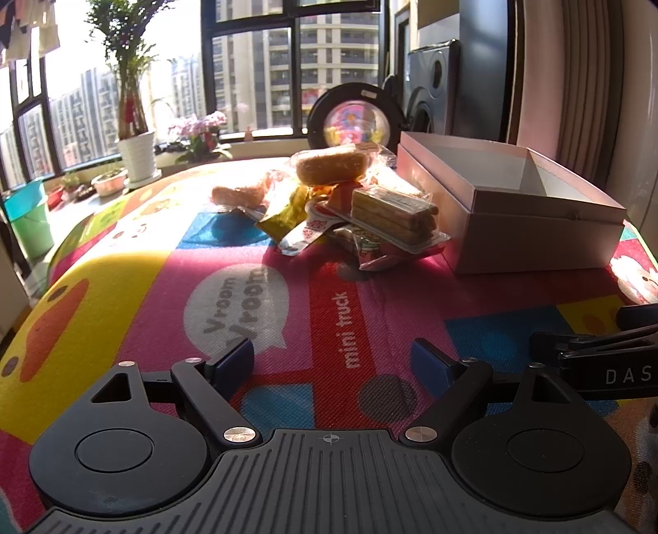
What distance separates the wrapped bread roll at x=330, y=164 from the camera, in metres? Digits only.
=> 0.27
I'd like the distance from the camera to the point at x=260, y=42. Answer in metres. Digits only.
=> 1.82
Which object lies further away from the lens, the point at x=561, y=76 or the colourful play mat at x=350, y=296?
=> point at x=561, y=76
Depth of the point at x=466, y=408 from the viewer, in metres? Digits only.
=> 0.07
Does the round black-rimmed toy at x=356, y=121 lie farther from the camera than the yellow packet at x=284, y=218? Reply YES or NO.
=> YES
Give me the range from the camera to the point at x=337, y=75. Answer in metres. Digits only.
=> 2.02
